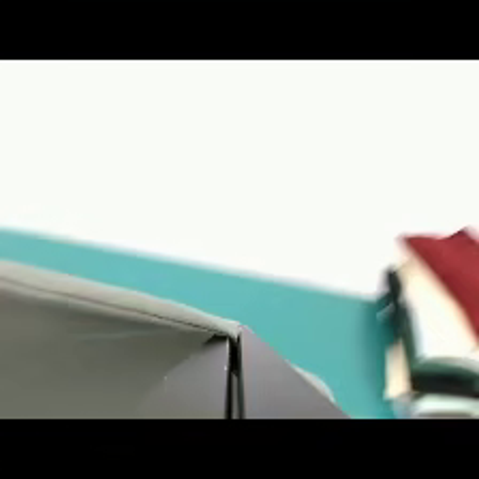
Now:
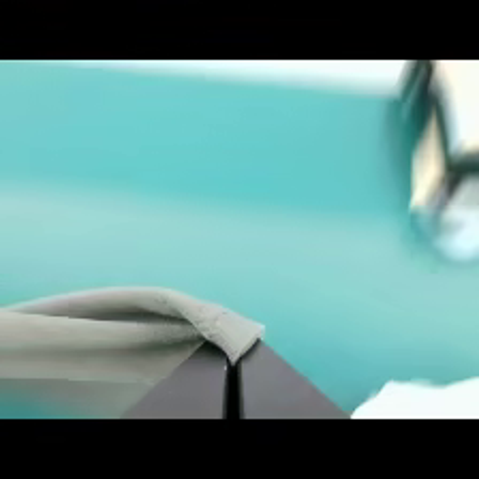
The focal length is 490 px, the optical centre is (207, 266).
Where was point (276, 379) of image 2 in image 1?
on the gripper
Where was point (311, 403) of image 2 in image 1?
on the gripper
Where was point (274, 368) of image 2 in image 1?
on the gripper
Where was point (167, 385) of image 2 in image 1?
on the gripper
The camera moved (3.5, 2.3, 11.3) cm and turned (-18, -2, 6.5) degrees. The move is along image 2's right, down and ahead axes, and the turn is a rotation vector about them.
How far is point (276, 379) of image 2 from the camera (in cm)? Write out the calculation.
In image 1: it moves with the camera, so can't triangulate
Depth ≈ 12.2 cm
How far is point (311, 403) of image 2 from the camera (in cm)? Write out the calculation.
In image 1: it moves with the camera, so can't triangulate
Depth ≈ 10.9 cm
